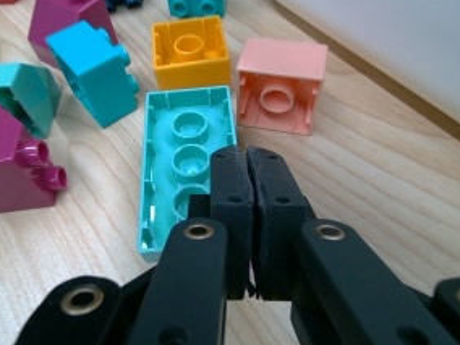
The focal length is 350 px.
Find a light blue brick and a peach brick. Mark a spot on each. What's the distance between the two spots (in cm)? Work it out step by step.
Light blue brick: pixel (93, 70), depth ≈ 13.6 cm
Peach brick: pixel (281, 85), depth ≈ 12.9 cm
Difference across the image ≈ 7.2 cm
Depth difference = 13.6 - 12.9 = 0.7 cm
Distance = √(difference across the image² + depth difference²) = √(7.2² + 0.7²) = 7.2 cm
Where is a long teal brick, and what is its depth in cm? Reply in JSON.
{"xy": [183, 161], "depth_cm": 12.3}
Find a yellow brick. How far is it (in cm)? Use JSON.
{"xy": [188, 51], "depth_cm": 15.9}
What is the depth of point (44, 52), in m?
0.18
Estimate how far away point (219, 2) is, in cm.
19.0
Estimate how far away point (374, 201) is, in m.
0.13
